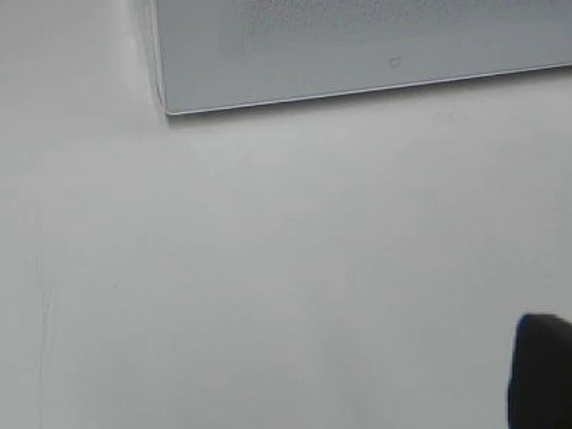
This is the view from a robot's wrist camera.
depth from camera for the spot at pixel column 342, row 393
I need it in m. 0.402 meters, roughly.
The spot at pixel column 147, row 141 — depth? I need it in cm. 52.9 centimeters or so.
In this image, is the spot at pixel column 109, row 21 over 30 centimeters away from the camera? yep
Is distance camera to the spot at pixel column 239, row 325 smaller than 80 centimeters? yep
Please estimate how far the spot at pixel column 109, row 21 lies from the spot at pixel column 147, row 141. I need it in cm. Straight line: 16.7 centimeters.
